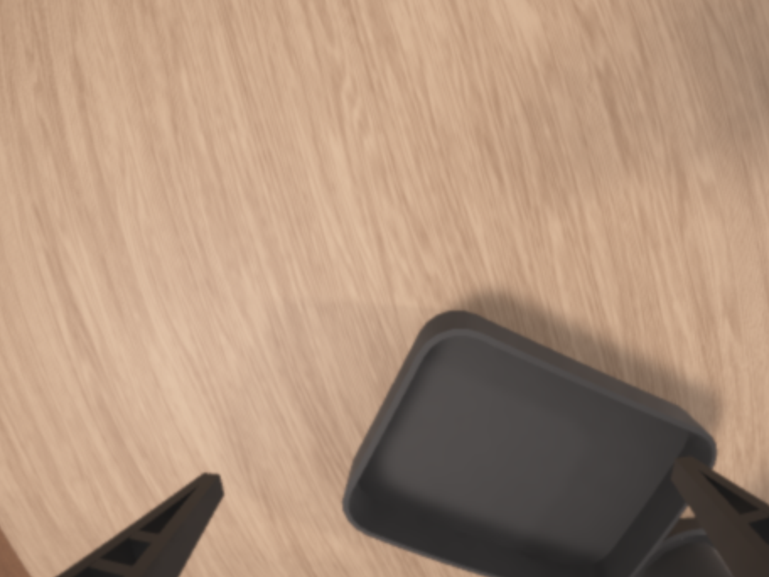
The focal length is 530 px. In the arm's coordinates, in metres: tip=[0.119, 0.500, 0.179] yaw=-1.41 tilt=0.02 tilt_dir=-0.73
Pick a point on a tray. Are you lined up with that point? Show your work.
Tray: at (520, 463)
Where the gripper would land: (436, 291)
Error right in the picture ≈ 0.051 m
Error up in the picture ≈ -0.119 m
Picture right, in the arm's axes = (cos(yaw), sin(yaw)) = (cos(-1.41), sin(-1.41)) = (0.160, -0.987)
Picture up, in the arm's axes = (-sin(yaw), cos(yaw)) = (0.987, 0.160)
Move = error right * picture right + error up * picture up = 0.051 * (0.160, -0.987) + (-0.119) * (0.987, 0.160) = (-0.109, -0.069) m
Target = tip + move = (0.119, 0.500) + (-0.109, -0.069) = (0.010, 0.431) m
Length of the move = sqrt((-0.109)^2 + (-0.069)^2) = 0.129 m
Lined up (within 0.02 m)? 0.129 >= 0.02, so no
